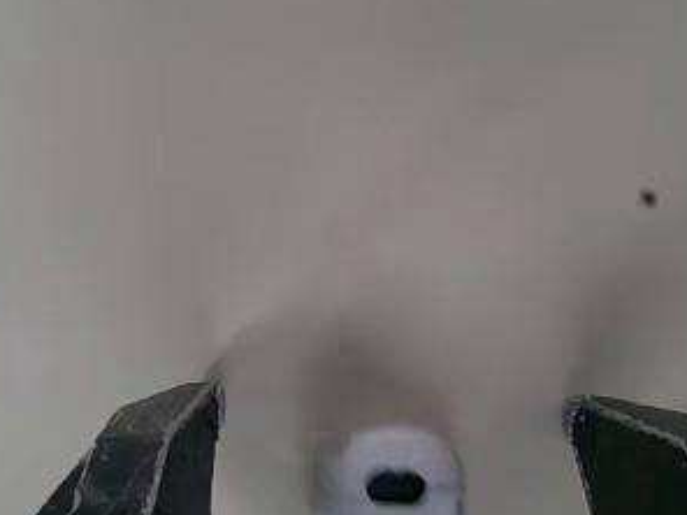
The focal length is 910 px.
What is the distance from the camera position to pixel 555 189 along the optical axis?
0.336ft

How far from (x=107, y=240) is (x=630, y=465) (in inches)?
2.45

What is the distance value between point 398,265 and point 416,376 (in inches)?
0.53

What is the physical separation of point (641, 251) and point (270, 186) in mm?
43

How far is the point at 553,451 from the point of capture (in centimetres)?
10.7

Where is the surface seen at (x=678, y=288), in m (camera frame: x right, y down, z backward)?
(0.039, 0.004, -0.104)

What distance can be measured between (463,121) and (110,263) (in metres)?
0.043

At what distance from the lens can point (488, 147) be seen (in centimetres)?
10.2

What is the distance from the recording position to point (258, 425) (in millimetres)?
108

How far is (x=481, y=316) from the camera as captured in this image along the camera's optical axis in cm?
10.5

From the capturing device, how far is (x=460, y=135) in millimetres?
102

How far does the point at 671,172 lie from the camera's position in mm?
102

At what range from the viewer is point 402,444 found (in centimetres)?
10.7

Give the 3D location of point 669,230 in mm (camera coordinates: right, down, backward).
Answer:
(37, -3, -103)

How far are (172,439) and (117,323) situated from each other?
30 mm

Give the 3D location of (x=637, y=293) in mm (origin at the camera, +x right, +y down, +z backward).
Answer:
(34, 4, -104)

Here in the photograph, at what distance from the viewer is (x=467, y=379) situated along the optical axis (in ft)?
0.348

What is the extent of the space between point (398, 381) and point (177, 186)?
0.111 feet
